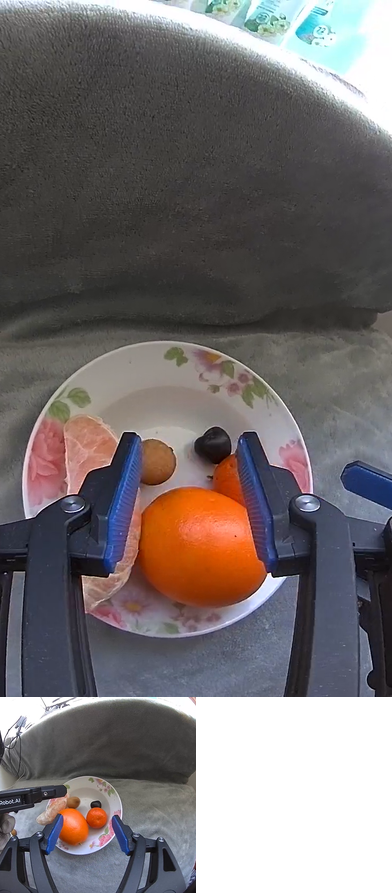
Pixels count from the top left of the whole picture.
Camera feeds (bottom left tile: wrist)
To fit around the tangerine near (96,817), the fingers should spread 41 mm.
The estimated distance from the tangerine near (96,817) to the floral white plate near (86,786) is 90 mm.
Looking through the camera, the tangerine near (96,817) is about 164 mm away.
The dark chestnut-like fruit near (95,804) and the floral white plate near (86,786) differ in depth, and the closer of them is the dark chestnut-like fruit.
